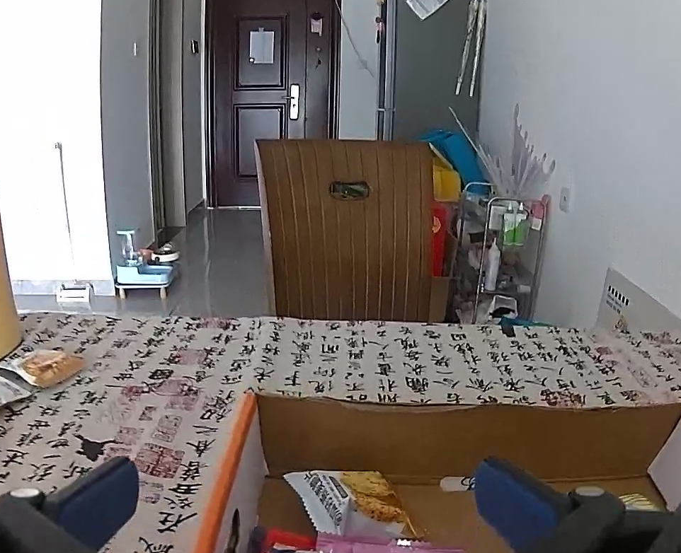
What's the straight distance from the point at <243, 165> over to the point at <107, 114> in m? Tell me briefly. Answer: Looks like 2.2 metres.
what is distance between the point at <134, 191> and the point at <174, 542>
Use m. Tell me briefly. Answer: Somewhere around 2.9 metres.
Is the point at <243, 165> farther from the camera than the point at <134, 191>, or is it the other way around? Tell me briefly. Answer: the point at <243, 165>
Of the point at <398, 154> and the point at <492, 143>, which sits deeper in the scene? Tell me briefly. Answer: Farther: the point at <492, 143>
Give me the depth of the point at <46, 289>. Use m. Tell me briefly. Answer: It's about 2.6 metres away.
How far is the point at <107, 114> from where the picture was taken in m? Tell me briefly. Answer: The camera is 2.5 metres from the point at <107, 114>.
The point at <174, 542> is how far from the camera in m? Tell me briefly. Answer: I'd estimate 0.3 metres.
